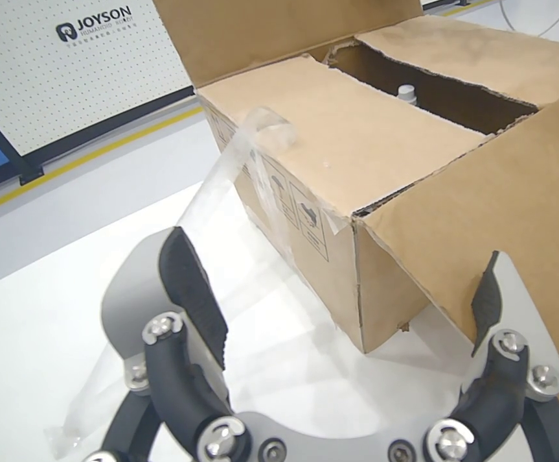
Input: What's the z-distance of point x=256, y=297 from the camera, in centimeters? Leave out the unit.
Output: 32.5
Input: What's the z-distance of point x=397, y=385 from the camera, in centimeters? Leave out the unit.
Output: 23.1
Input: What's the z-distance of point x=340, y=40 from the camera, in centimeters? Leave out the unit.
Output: 33.8
